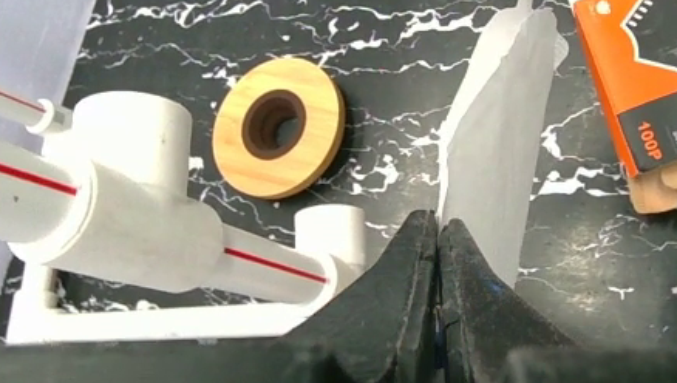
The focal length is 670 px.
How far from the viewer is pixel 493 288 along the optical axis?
3.81 inches

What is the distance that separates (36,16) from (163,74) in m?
0.15

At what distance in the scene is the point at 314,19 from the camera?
60.3 centimetres

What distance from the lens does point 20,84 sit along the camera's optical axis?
0.70 metres

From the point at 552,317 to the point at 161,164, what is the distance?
308 millimetres

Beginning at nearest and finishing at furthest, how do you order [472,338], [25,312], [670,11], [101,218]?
[472,338] < [101,218] < [670,11] < [25,312]

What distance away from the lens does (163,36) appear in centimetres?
68.9

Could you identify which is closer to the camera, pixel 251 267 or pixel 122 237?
pixel 122 237

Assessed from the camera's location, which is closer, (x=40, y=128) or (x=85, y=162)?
(x=85, y=162)

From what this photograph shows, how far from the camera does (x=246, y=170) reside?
0.56 meters

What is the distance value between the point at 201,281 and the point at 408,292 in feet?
0.55

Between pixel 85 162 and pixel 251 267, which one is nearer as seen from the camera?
pixel 85 162

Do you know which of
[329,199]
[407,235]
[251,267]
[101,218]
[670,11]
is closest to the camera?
[407,235]

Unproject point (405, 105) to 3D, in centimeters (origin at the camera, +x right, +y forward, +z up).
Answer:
(5.5, 53.7, 6.9)

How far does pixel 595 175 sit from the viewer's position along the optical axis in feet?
1.47

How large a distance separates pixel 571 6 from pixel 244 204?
0.31 meters

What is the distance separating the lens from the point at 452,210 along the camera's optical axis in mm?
145

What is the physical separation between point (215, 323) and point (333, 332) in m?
0.48

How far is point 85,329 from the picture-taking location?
60.9 centimetres

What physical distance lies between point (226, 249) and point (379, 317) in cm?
17.7

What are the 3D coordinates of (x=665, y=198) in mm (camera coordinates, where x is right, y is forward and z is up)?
(204, 392, -5)

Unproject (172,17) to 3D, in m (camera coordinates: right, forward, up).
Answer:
(-0.163, 0.689, 0.174)

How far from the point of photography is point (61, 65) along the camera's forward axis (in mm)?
733
